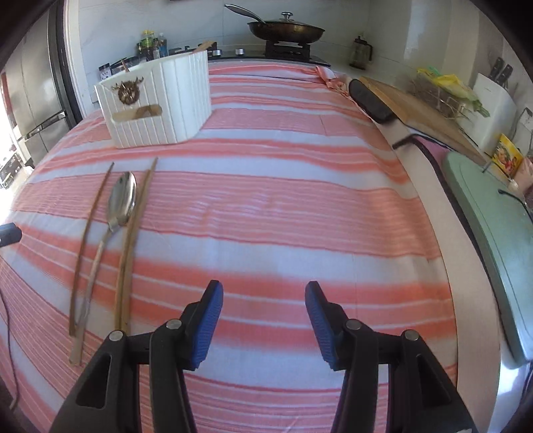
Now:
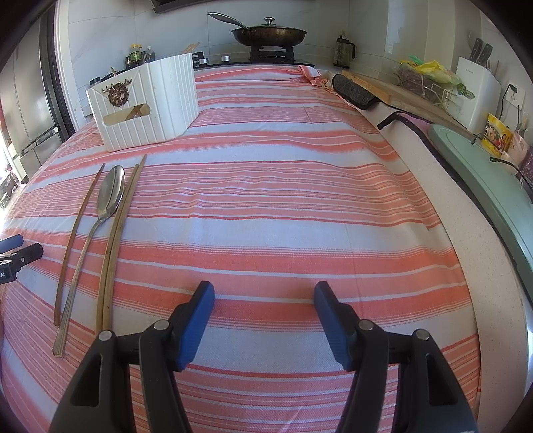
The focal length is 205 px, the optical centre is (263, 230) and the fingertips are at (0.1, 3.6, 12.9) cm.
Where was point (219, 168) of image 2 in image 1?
[233, 182]
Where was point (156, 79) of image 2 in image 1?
[169, 80]
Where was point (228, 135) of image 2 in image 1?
[242, 143]
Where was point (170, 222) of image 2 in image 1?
[184, 240]
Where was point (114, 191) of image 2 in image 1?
[125, 199]
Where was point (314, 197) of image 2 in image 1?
[325, 222]
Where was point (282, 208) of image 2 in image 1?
[295, 234]
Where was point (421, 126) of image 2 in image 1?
[435, 154]
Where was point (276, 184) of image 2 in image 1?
[289, 206]
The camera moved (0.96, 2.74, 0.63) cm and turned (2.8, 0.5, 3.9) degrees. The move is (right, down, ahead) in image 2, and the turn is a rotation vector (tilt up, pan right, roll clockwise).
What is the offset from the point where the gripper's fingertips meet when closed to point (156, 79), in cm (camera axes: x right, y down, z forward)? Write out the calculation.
In image 1: (169, 80)
Lens distortion: too large to triangulate
Depth: about 17.9 cm
Right of the camera: about -13.5 cm
Down from the camera: about -19.1 cm
From the fingertips = (right, down, depth) - fingertips = (-13.5, -19.1, 17.9) - (0.1, 3.6, 12.9) = (-13.6, -22.7, 5.0) cm
Between the fingers? no
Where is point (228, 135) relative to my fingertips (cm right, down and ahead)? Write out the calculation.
In image 1: (242, 143)
Lens distortion: too large to triangulate
Depth: about 24.8 cm
Right of the camera: about -4.6 cm
Down from the camera: about -12.5 cm
From the fingertips = (right, down, depth) - fingertips = (-4.6, -12.5, 24.8) - (0.1, 3.6, 12.9) = (-4.7, -16.1, 11.9) cm
Between the fingers? no
